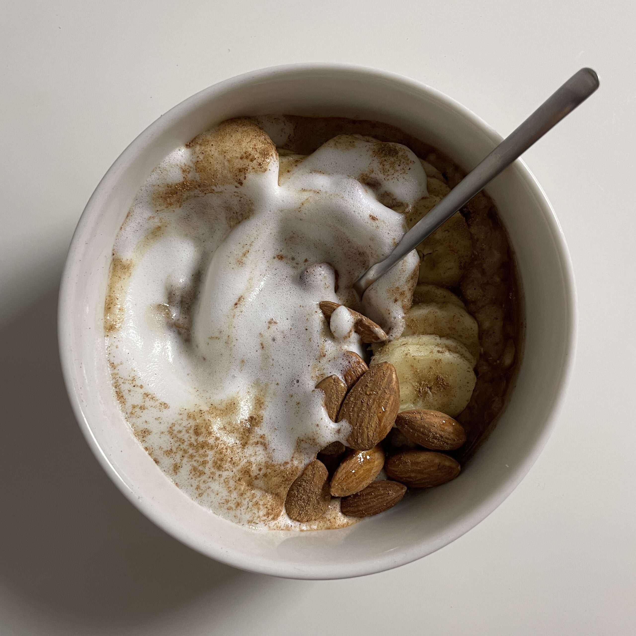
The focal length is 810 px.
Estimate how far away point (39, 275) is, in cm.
24.5
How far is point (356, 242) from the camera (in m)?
0.236
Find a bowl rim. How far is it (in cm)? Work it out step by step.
Pixel: (381, 558)
Edge pixels: (149, 127), (473, 524)
Size in the image = sqrt((473 - 149)**2 + (524 - 127)**2) = 512 px
Actual size ~ 13.2 cm
Distance from the camera = focal length * actual size / size in the image = 810 * 13.2 / 512 = 20.9 cm
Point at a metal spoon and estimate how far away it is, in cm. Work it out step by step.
Pixel: (489, 168)
Edge pixels: (355, 290), (594, 72)
Size in the image = sqrt((594 - 355)**2 + (290 - 72)**2) = 323 px
Actual size ~ 8.1 cm
Distance from the camera = focal length * actual size / size in the image = 810 * 8.1 / 323 = 20.3 cm
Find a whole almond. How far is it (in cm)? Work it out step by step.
Pixel: (371, 406)
Edge pixels: (356, 450), (387, 362)
Size in the image = sqrt((387 - 356)**2 + (450 - 362)**2) = 93 px
Actual size ~ 2.6 cm
Distance from the camera = focal length * actual size / size in the image = 810 * 2.6 / 93 = 22.6 cm
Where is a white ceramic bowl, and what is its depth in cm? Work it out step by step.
Pixel: (414, 514)
Edge pixels: (135, 140), (502, 499)
Size in the image = sqrt((502 - 135)**2 + (499 - 140)**2) = 513 px
Actual size ~ 13.7 cm
Distance from the camera = focal length * actual size / size in the image = 810 * 13.7 / 513 = 21.6 cm
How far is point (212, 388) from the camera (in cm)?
23.5
